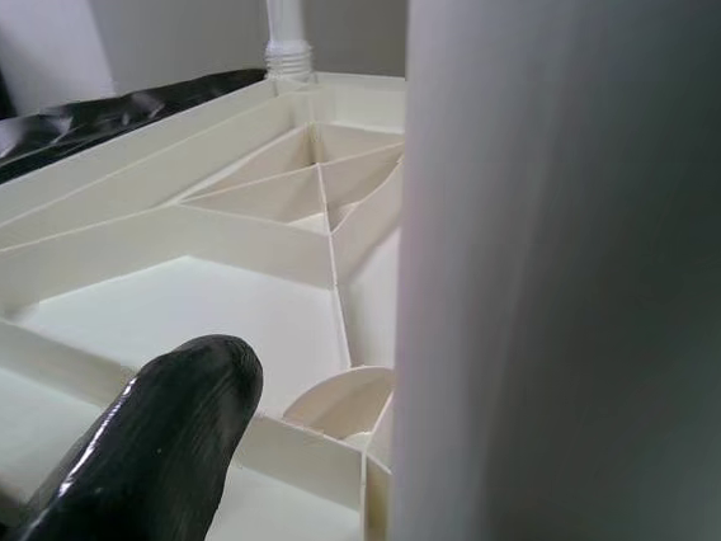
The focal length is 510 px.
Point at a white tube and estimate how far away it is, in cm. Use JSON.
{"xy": [290, 50], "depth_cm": 49.7}
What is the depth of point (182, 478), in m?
0.07
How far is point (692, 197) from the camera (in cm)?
5.1
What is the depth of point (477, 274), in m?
0.06
